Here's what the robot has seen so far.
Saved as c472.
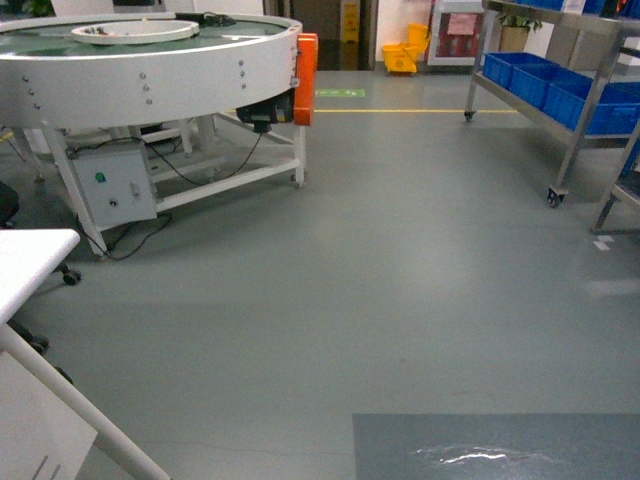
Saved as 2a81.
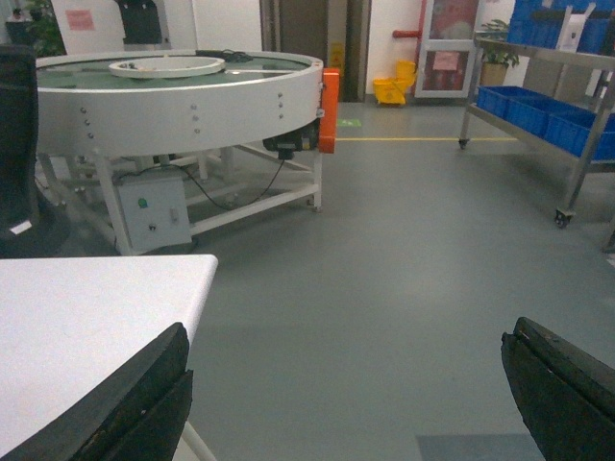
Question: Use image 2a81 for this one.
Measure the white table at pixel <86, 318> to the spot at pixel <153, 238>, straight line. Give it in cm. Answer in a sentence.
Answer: From the white table at pixel <86, 318> to the spot at pixel <153, 238> it is 130.2 cm.

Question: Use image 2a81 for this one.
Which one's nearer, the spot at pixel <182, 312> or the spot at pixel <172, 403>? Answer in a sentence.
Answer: Of the two, the spot at pixel <182, 312> and the spot at pixel <172, 403>, the one nearest the camera is the spot at pixel <172, 403>.

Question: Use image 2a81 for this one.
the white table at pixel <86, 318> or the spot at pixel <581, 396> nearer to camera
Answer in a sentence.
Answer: Of the white table at pixel <86, 318> and the spot at pixel <581, 396>, the one in front from the camera's view is the spot at pixel <581, 396>.

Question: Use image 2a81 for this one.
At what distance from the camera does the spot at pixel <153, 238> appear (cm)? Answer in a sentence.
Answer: The camera is separated from the spot at pixel <153, 238> by 169.3 cm.

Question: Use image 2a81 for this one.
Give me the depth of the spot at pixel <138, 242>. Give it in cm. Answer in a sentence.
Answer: From the lens, the spot at pixel <138, 242> is about 167.6 cm away.

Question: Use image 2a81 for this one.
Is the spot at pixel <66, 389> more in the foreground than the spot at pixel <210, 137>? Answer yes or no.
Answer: Yes

